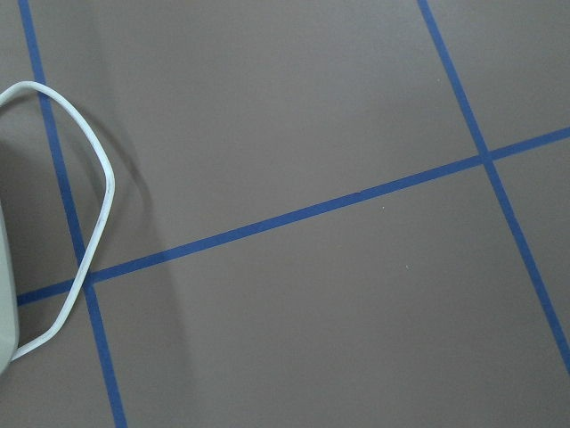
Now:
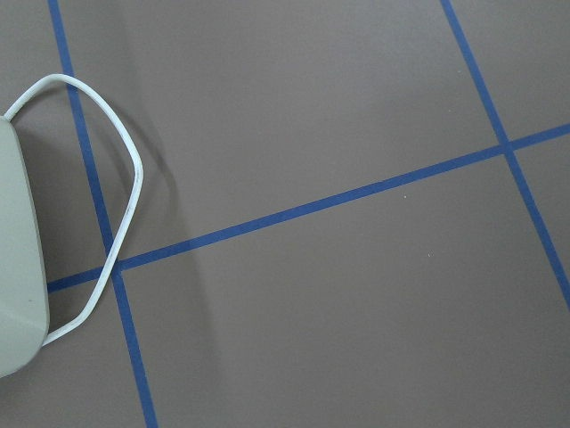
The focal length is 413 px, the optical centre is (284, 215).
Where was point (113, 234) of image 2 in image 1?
[85, 246]
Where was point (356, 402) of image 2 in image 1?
[332, 417]
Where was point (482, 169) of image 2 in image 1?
[461, 180]
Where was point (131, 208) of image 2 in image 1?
[102, 219]
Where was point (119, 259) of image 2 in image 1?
[91, 271]
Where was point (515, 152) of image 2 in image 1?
[494, 162]
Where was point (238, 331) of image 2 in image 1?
[212, 345]
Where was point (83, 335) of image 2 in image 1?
[54, 350]
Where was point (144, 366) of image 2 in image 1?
[116, 380]
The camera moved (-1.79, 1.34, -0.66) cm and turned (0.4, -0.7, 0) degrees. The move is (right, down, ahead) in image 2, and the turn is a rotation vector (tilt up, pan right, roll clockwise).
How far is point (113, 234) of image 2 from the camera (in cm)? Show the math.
Same point in image 1: (85, 246)
Lens distortion: small
Corrected for the turn = (85, 246) rotated by (-0.4, 0.7, 0) degrees = (91, 249)
Parallax in x = 91 − 113 = -22 px
Pixels from centre = 91 − 284 = -193 px
Depth = (focal length × move right − pixels from centre × move ahead) / parallax = (413 × (-1.79) − (-193) × (-0.66)) / (-22) = (-739.27 − 127.38) / (-22) = -866.65 / (-22) = 39.4 cm
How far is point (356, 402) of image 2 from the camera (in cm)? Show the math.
Same point in image 1: (332, 417)
Lens distortion: small
Corrected for the turn = (332, 417) rotated by (-0.4, 0.7, 0) degrees = (337, 421)
Parallax in x = 337 − 356 = -19 px
Pixels from centre = 337 − 284 = 53 px
Depth = (focal length × move right − pixels from centre × move ahead) / parallax = (413 × (-1.79) − 53 × (-0.66)) / (-19) = (-739.27 − (-34.98)) / (-19) = -704.29 / (-19) = 37.1 cm
